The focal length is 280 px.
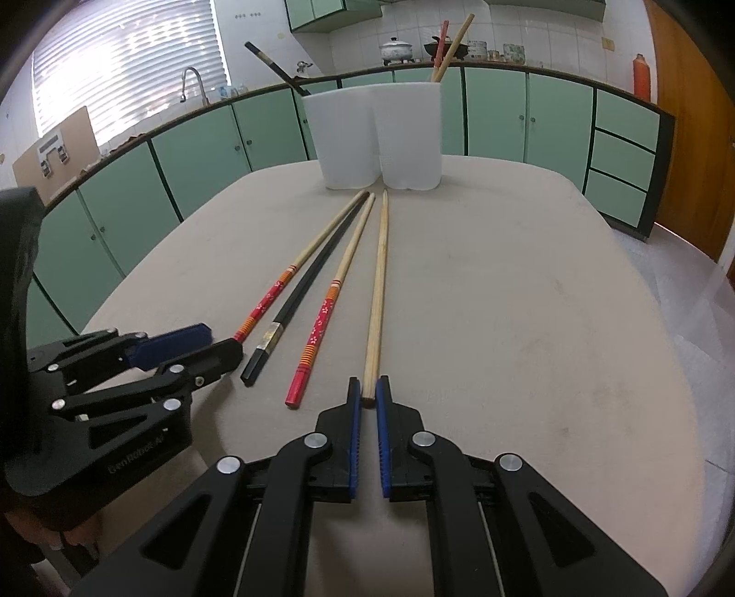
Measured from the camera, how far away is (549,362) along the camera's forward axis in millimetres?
121

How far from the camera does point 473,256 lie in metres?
0.188

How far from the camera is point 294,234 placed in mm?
248

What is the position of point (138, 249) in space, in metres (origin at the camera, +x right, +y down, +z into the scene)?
(-1.173, -0.327, 1.061)

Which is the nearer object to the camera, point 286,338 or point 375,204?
point 286,338

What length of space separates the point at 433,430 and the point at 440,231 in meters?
0.161

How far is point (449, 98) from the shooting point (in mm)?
1219

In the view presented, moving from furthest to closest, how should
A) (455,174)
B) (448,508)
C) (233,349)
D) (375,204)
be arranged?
(455,174)
(375,204)
(233,349)
(448,508)

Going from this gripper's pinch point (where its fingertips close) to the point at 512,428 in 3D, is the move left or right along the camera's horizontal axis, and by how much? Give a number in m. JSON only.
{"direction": "right", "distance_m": 0.061}

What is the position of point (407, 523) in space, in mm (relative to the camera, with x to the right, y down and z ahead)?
(15, 79, 83)

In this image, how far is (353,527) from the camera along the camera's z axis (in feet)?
0.276

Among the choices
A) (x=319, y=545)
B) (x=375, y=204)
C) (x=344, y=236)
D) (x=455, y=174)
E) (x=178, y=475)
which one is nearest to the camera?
(x=319, y=545)

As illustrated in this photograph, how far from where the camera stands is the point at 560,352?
0.123m

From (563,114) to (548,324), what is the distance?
151.0 centimetres

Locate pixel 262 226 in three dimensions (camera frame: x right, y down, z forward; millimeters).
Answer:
(-113, -92, 276)

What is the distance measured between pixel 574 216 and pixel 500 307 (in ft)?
0.580

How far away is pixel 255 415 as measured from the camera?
0.124 meters

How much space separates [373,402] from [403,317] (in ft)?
0.178

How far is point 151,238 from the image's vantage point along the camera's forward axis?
110.0 cm

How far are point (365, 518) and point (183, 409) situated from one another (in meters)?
0.079

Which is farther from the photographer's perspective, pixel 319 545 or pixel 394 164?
pixel 394 164

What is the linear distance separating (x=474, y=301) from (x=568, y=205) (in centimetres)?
20.7

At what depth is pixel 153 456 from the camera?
62 mm

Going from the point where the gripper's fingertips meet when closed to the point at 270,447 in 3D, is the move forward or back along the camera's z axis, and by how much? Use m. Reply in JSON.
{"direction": "back", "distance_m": 0.018}

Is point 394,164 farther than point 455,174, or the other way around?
point 455,174

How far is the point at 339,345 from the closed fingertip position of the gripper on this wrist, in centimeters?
3.2

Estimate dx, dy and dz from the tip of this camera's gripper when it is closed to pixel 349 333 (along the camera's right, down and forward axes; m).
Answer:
(-0.011, -0.025, 0.025)
